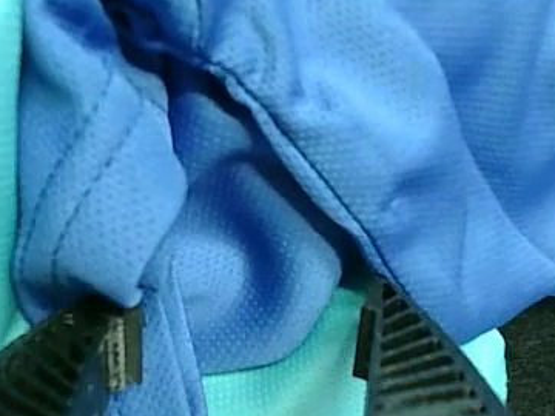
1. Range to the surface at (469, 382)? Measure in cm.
Its depth is about 10.2 cm.
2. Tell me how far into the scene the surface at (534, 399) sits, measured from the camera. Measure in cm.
Roughly 19.3 cm.
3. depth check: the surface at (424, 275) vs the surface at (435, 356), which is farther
the surface at (424, 275)
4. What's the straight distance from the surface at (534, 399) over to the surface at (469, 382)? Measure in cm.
Somewhere around 10.2 cm.
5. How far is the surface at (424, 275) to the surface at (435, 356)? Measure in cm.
That's roughly 3.8 cm.
